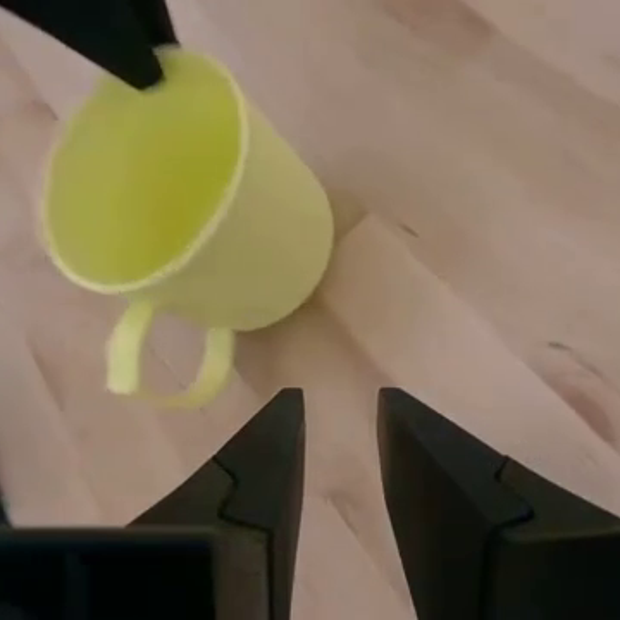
**Question:** In a left-to-right mirrored copy of this picture, which half holds the handle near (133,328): right or left?
**Answer:** Right.

**Question:** Moving sideways at a steady speed, the mug would exit the picture quickest by heading which way, left or right?
**Answer:** Left.

**Question:** Sorting the handle and the mug by pixel row counted from the top, smallest first, which ends up first in the list: the handle or the mug?
**Answer:** The mug.

**Question:** Say someone nudges the mug straight toward the middle of the picture. Would it slide right or left?
**Answer:** Right.

